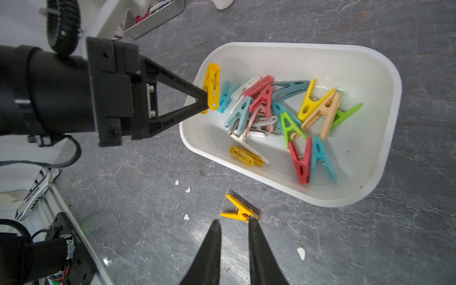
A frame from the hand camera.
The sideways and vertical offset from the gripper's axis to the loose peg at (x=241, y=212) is 1.3 centimeters right and 10.2 centimeters down.
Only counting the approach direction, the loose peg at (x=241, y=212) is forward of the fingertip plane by 9.8 centimeters.
